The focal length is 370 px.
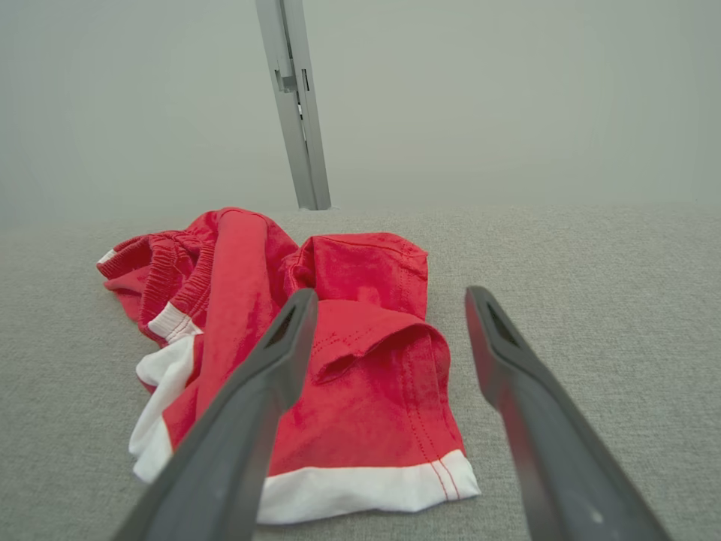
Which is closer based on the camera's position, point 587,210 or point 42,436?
point 42,436

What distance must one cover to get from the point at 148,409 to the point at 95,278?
0.23 meters

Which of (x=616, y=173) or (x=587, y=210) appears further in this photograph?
(x=616, y=173)

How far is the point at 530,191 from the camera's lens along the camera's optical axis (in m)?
0.72

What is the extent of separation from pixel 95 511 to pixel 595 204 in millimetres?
520

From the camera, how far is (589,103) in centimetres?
62.2

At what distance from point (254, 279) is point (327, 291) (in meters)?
0.05

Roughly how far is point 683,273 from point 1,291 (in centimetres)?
61.7

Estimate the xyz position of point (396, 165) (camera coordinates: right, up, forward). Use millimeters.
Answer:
(73, 206, 726)

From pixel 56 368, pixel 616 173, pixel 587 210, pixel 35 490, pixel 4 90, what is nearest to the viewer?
pixel 35 490

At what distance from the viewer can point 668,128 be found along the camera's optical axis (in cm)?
62.5

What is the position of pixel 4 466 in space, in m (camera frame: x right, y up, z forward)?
(-0.201, -0.111, 0.207)

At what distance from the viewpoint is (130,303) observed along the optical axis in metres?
0.30

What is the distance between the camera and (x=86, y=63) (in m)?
0.70

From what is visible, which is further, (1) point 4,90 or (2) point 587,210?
(1) point 4,90

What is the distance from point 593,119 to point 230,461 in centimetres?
78.0

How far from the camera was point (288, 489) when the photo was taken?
166mm

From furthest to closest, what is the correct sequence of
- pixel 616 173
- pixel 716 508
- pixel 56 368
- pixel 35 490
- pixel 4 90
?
pixel 4 90
pixel 616 173
pixel 56 368
pixel 35 490
pixel 716 508

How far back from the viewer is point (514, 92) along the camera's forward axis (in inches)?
24.78

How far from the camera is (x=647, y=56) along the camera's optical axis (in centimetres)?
57.3

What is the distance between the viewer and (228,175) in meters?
0.79

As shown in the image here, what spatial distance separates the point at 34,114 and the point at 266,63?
1.724 ft

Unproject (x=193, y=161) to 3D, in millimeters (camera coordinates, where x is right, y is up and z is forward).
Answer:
(-347, 226, 780)
